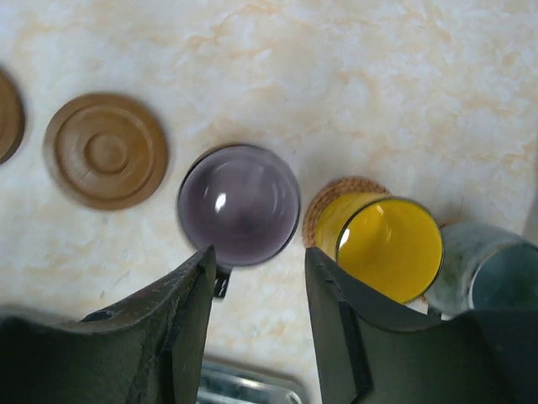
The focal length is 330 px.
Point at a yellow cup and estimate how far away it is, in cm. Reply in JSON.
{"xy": [382, 237], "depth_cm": 33.2}
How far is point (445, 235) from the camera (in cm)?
30.9
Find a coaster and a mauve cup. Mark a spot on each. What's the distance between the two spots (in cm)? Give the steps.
Coaster: at (105, 143), depth ≈ 30.3 cm
Mauve cup: at (239, 197), depth ≈ 31.8 cm
Offset in the image plane ≈ 13.3 cm
Depth offset = 31.8 - 30.3 = 1.5 cm
Straight-line distance = sqrt(offset in the image plane^2 + depth offset^2) = sqrt(13.3^2 + 1.5^2) = 13.4 cm
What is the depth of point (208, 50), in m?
0.31
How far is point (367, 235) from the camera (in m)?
0.34
